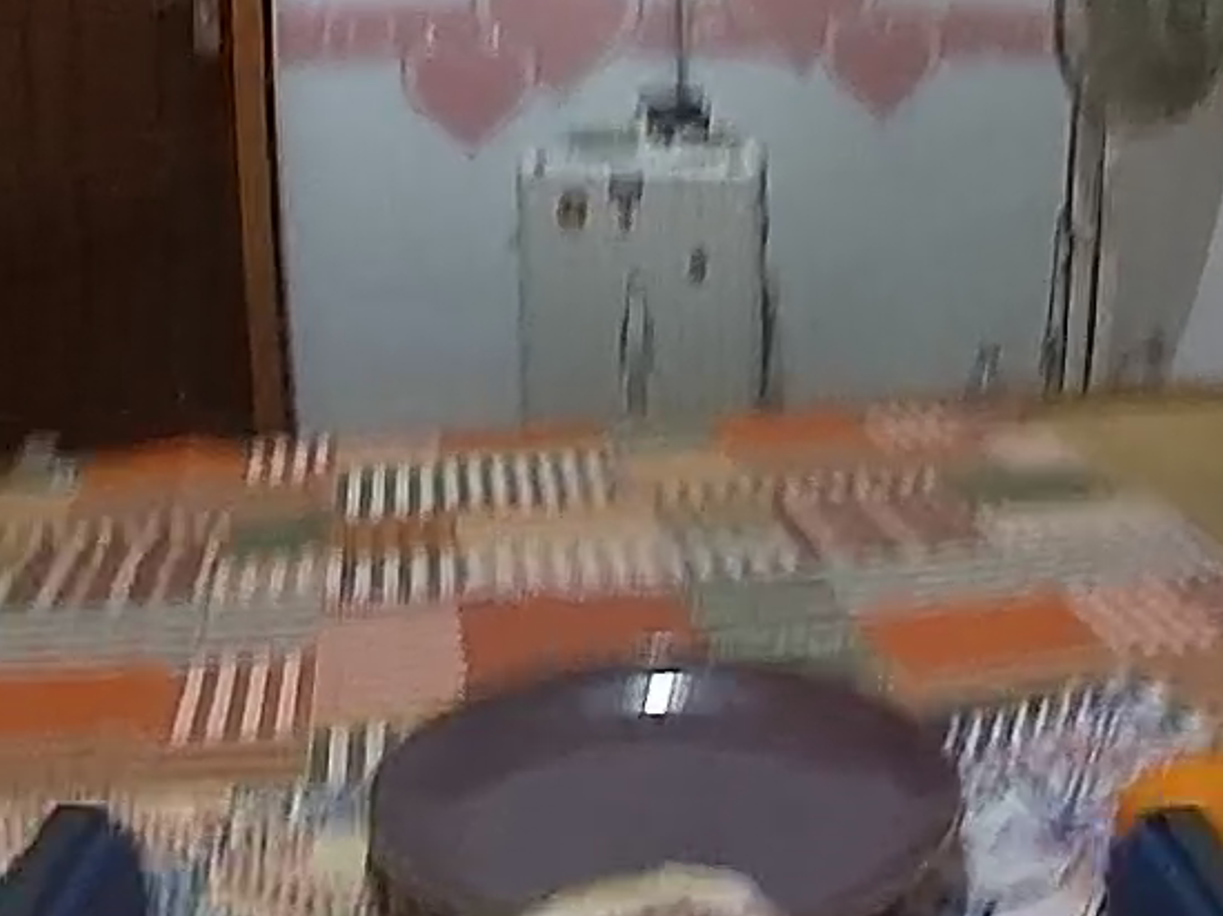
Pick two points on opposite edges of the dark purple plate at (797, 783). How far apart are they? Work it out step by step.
True span ≈ 19.1 cm
Opposite edges: (372, 795), (957, 806)
Apparent span = √((957 - 372)² + (806 - 795)²) = 585 px
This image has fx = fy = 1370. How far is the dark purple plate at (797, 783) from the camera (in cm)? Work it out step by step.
Distance = focal length · true span / apparent span = 1370 · 19.1 / 585 = 44.7 cm
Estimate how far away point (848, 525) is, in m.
1.247
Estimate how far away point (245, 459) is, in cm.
146.2
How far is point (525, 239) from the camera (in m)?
1.960
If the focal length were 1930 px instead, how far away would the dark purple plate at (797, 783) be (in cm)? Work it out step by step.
Distance = focal length · true span / apparent span = 1930 · 19.1 / 585 = 63.0 cm
